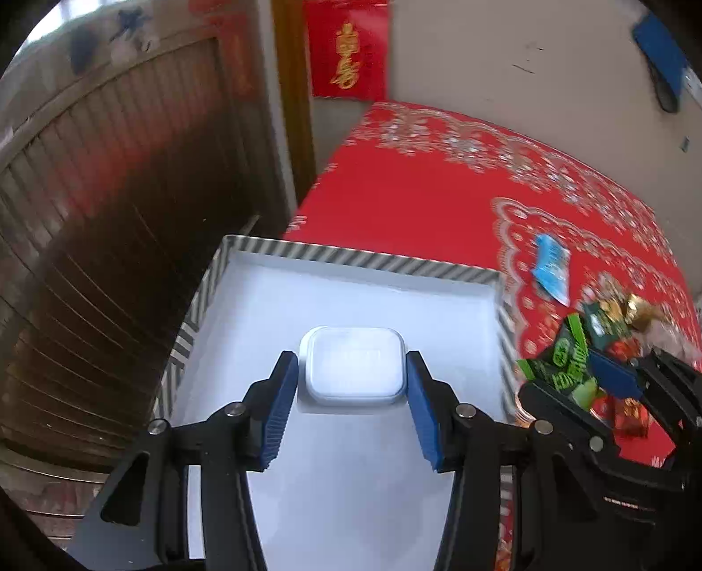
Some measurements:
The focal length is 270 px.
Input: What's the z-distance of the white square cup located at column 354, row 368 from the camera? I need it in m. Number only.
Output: 0.11
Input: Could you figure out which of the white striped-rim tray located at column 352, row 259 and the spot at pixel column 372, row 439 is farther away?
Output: white striped-rim tray located at column 352, row 259
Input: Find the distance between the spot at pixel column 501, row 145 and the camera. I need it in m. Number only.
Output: 0.39
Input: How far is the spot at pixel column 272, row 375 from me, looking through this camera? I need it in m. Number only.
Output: 0.10
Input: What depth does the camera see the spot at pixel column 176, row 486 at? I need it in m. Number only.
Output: 0.05
